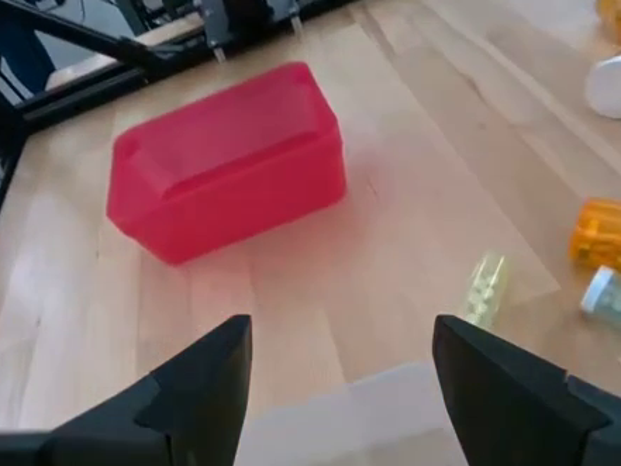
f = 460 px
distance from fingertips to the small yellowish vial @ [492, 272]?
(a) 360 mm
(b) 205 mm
(b)
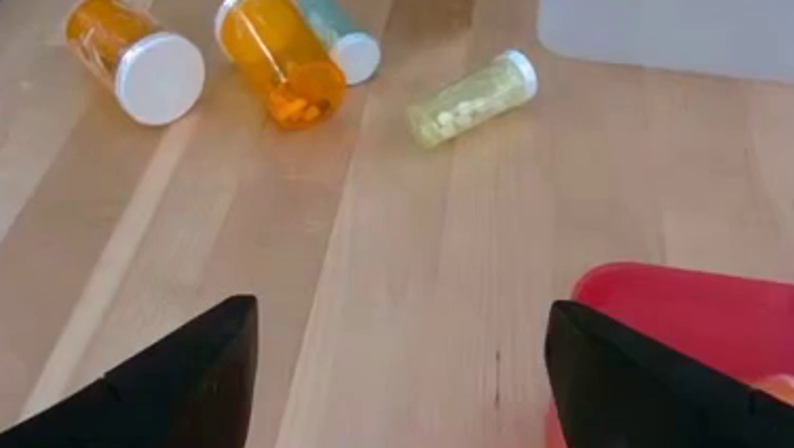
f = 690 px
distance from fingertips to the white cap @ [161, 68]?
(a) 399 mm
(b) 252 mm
(b)
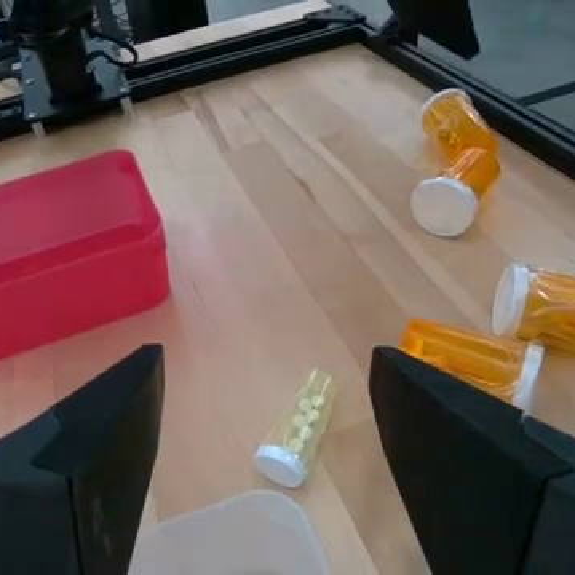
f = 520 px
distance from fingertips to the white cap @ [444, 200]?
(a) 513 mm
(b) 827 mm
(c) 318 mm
(c)
